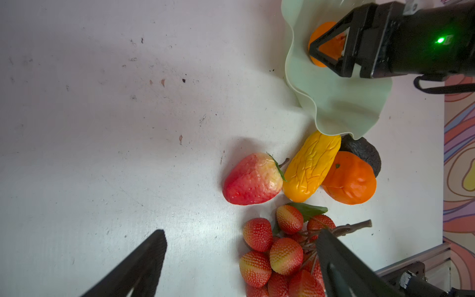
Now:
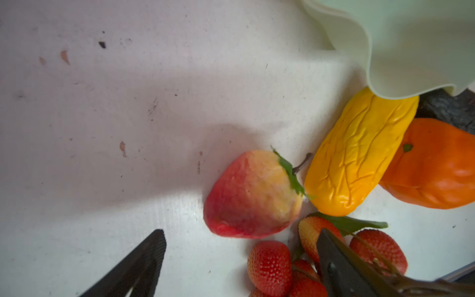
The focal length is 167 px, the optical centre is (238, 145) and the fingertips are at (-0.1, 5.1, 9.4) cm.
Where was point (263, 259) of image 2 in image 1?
[256, 224]
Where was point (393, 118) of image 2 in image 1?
[329, 147]
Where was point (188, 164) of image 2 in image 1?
[215, 156]
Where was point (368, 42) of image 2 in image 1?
[315, 106]
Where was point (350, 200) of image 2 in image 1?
[307, 189]
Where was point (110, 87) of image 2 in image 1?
[182, 103]
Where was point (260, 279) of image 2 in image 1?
[253, 237]
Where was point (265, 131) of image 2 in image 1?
[261, 145]
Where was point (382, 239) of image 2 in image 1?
[324, 217]
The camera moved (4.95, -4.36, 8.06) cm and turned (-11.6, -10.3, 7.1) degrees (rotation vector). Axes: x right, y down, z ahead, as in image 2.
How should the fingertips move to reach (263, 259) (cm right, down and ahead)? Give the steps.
Same point in image 1: (256, 224)
Lens distortion: small
Corrected for the turn = (256, 224) rotated by (11.6, 10.3, -7.1) degrees = (292, 184)
Disparity in y = 184 - 259 = -75 px
Pixels from centre = 184 - 145 = 39 px
Depth = (focal length * move down - pixels from centre * move ahead) / disparity = (167 * (-4.36) - 39 * 8.06) / (-75) = (-728.12 - 314.34) / (-75) = -1042.46 / (-75) = 13.9 cm
Right of the camera: about 2.1 cm
Down from the camera: about 8.9 cm
Offset = (right, down, depth) - fingertips = (2.1, 8.9, 13.9) - (-0.1, 5.1, 9.4) = (2.2, 3.8, 4.5) cm
Would closing now pinch that exact spot? no
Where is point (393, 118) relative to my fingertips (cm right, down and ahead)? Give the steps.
Same point in image 1: (329, 147)
Lens distortion: small, but non-square pixels can throw off triangulation
Depth: about 13.3 cm
Right of the camera: about 12.4 cm
Down from the camera: about -2.0 cm
Offset = (right, down, depth) - fingertips = (12.4, -2.0, 13.3) - (-0.1, 5.1, 9.4) = (12.5, -7.1, 3.9) cm
Would closing now pinch that exact spot? no
